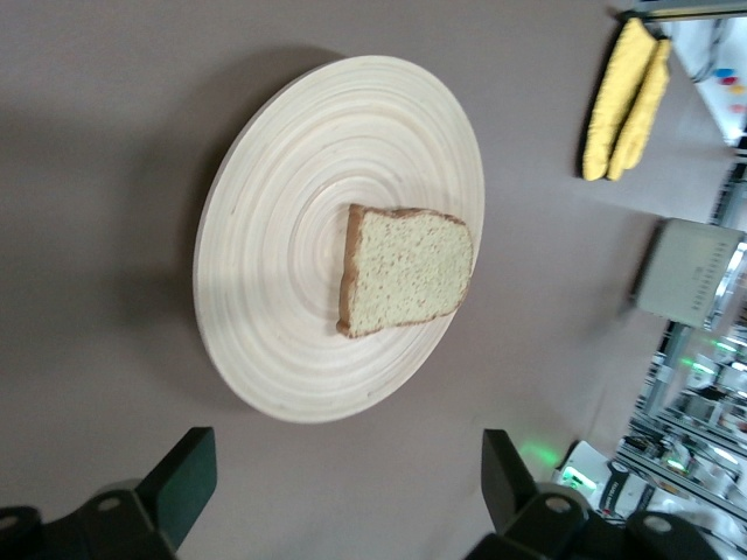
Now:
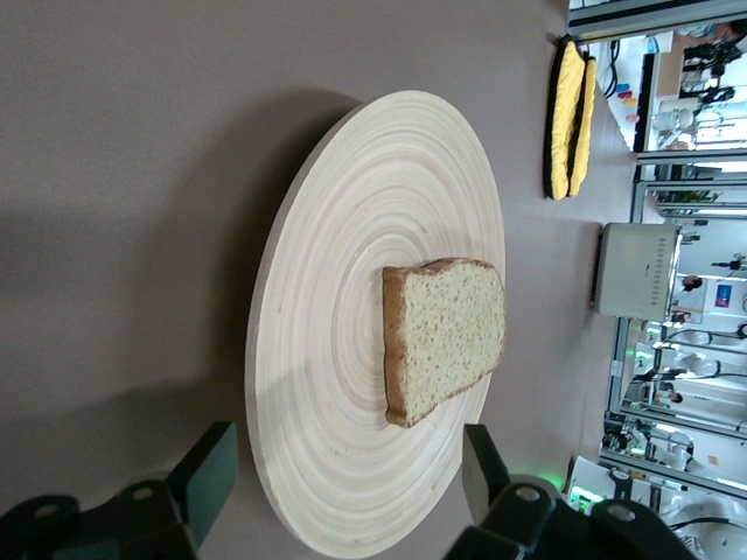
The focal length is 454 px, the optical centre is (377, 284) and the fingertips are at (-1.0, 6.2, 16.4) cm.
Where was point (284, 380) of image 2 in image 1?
[233, 270]
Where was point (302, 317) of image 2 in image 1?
[259, 226]
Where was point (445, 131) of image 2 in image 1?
[424, 95]
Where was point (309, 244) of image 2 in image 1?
[269, 168]
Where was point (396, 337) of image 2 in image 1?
[351, 263]
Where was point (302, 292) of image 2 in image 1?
[260, 205]
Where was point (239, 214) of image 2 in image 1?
[222, 136]
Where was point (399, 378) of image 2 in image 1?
[349, 296]
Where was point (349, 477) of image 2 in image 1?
[287, 360]
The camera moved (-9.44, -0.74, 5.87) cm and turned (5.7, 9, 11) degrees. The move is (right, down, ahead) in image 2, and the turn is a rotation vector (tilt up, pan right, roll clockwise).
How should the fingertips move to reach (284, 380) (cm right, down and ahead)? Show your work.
Same point in image 1: (233, 270)
Lens distortion: small
With the camera's turn undone = (233, 270) rotated by (-5.7, -9, -11) degrees = (154, 353)
Disparity in x = 154 - 284 = -130 px
Pixels from centre = 154 - 377 = -223 px
Depth = (focal length * move right - pixels from centre * move ahead) / disparity = (454 * (-9.44) - (-223) * 5.87) / (-130) = (-4285.76 - (-1309.01)) / (-130) = -2976.75 / (-130) = 22.9 cm
Right of the camera = (x - centre x) * depth / focal length = (284 - 377) * 22.9 / 454 = -4.7 cm
Down from the camera = (y - centre y) * depth / focal length = (380 - 284) * 22.9 / 454 = 4.8 cm
Offset = (right, down, depth) - fingertips = (-4.7, 4.8, 22.9) - (-1.0, 6.2, 16.4) = (-3.7, -1.4, 6.5) cm
Is that point where the fingertips would close? no
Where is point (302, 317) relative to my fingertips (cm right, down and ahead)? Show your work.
Same point in image 1: (259, 226)
Lens distortion: small
With the camera's turn undone = (259, 226) rotated by (-5.7, -9, -11) degrees = (175, 301)
Disparity in x = 175 - 302 = -127 px
Pixels from centre = 175 - 377 = -202 px
Depth = (focal length * move right - pixels from centre * move ahead) / disparity = (454 * (-9.44) - (-202) * 5.87) / (-127) = (-4285.76 - (-1185.74)) / (-127) = -3100.02 / (-127) = 24.4 cm
Right of the camera = (x - centre x) * depth / focal length = (302 - 377) * 24.4 / 454 = -4.0 cm
Down from the camera = (y - centre y) * depth / focal length = (317 - 284) * 24.4 / 454 = 1.8 cm
Offset = (right, down, depth) - fingertips = (-4.0, 1.8, 24.4) - (-1.0, 6.2, 16.4) = (-3.0, -4.4, 8.0) cm
Is that point where the fingertips would close? no
